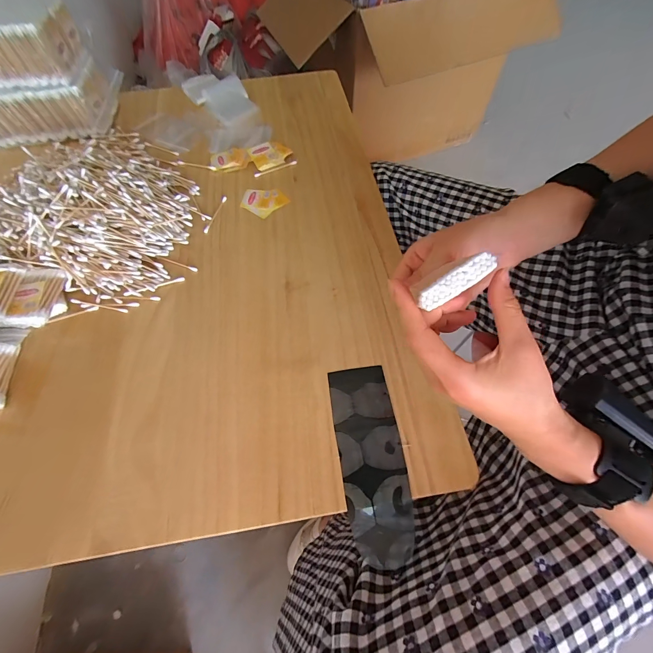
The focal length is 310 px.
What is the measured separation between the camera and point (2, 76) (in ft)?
1.55

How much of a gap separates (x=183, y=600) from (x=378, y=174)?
36.05 inches

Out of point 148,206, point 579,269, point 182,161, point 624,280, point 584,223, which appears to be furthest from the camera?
point 182,161

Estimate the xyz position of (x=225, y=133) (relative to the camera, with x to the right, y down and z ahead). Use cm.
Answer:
(-18.1, -34.6, 56.2)

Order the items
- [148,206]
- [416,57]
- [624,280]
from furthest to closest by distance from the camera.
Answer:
[416,57], [148,206], [624,280]

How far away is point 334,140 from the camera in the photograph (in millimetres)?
543

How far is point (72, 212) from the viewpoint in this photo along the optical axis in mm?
370

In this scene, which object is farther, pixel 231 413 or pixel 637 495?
pixel 231 413

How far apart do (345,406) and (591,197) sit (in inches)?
11.10

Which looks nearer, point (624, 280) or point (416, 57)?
point (624, 280)

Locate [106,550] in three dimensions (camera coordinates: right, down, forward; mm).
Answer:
(-186, 190, 266)

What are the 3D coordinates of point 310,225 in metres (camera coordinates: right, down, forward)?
(-0.023, -0.146, 0.455)

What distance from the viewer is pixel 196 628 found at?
2.077 ft

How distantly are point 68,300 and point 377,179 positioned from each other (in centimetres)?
46.2

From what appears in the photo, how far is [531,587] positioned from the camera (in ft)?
0.75

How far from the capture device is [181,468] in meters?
0.30

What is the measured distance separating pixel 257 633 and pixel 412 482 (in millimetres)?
639

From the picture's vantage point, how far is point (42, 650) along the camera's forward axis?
605 millimetres

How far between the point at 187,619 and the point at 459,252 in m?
0.85

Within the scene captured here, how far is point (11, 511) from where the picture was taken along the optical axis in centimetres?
28.6

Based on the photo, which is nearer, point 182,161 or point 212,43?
point 182,161

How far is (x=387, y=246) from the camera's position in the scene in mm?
421

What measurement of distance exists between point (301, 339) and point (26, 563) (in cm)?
30.4
